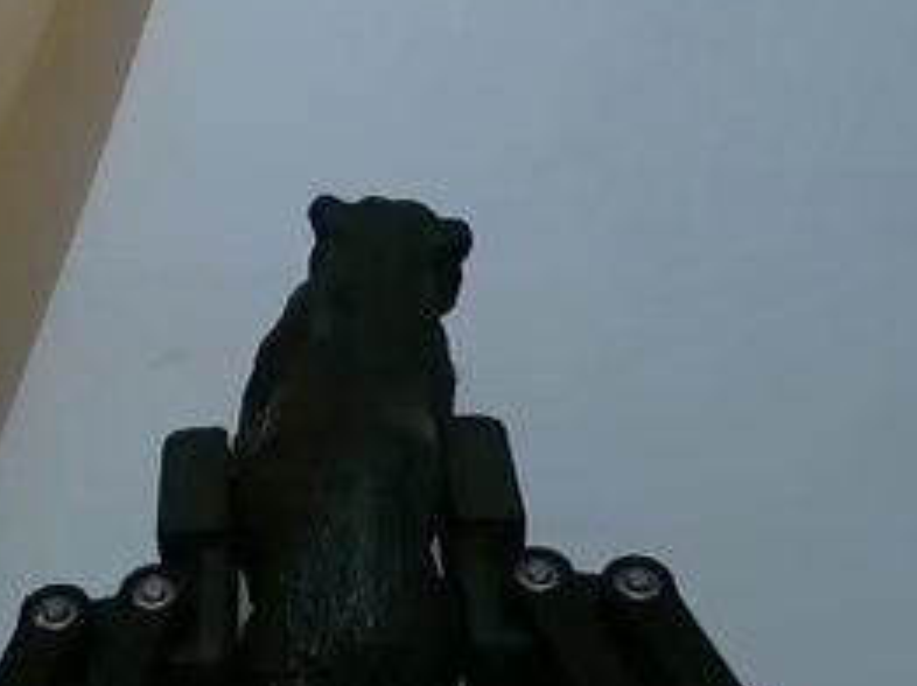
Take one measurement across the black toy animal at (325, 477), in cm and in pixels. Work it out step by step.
Real size ≈ 2.4 cm
Endpoints: (235, 475), (445, 481)
Apparent size = √((445 - 235)² + (481 - 475)²) = 210 px
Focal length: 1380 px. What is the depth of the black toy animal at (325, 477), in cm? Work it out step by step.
Distance = focal length · real size / apparent size = 1380 · 2.4 / 210 = 15.8 cm
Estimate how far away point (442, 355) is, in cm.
17.1
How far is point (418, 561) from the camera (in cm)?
15.1
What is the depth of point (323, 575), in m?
0.149
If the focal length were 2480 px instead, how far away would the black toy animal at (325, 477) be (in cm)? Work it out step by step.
Distance = focal length · real size / apparent size = 2480 · 2.4 / 210 = 28.3 cm
